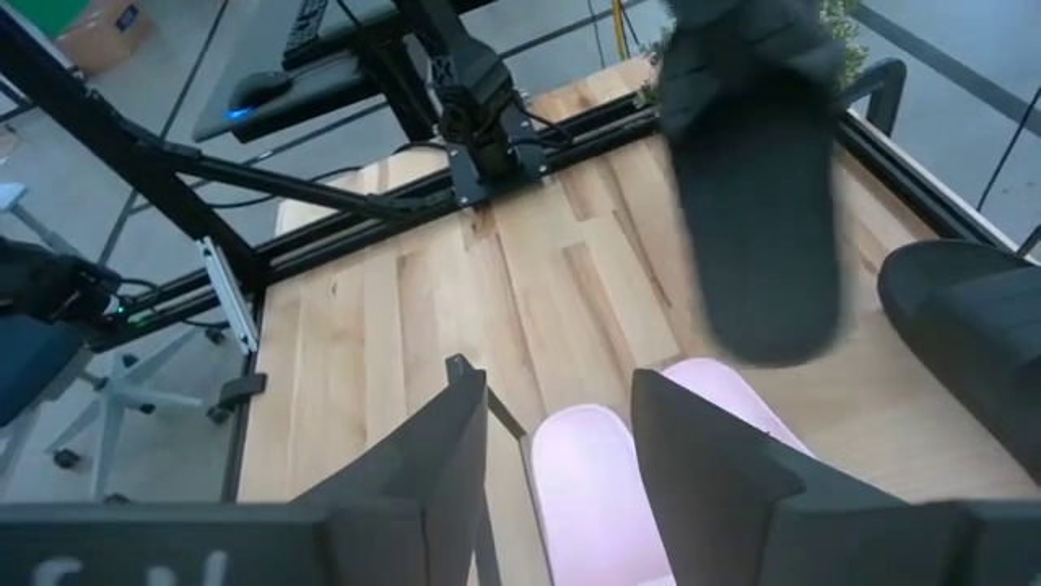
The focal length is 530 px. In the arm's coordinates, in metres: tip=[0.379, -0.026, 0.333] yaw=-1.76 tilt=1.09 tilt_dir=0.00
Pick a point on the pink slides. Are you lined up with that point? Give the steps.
Pink slides: pixel (594, 479)
Spot straight below the gripper: below the picture
Offset right in the picture ≈ -0.048 m
Offset up in the picture ≈ 0.079 m
Picture right, in the arm's axes = (cos(yaw), sin(yaw)) = (cos(-1.76), sin(-1.76)) = (-0.188, -0.982)
Picture up, in the arm's axes = (-sin(yaw), cos(yaw)) = (0.982, -0.188)
Move = offset right × picture right + offset up × picture up = -0.048 × (-0.188, -0.982) + 0.079 × (0.982, -0.188) = (0.087, 0.032) m
Target = tip + move = (0.379, -0.026) + (0.087, 0.032) = (0.466, 0.006) m
Length of the move = √(0.087² + 0.032²) = 0.093 m
Lined up (within 0.02 m)? 0.093 ≥ 0.02, so no
